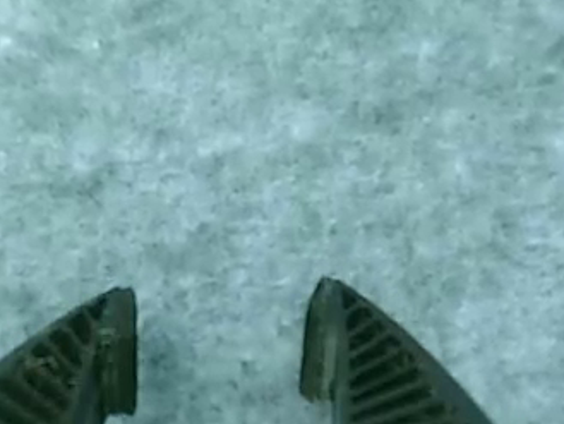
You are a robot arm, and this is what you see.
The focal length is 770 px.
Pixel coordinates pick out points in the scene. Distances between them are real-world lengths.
| direct distance the point at (206, 71)–the point at (69, 404) | 2.3 in |
| the point at (390, 351) range from camera | 4.2 in |
| the point at (69, 404) distance from viewpoint | 3.7 in |
| lens-to-point at (206, 71) distance | 5.0 in |
| the point at (316, 169) depth value | 5.1 in |
| the point at (462, 52) z distance from camera | 5.1 in |
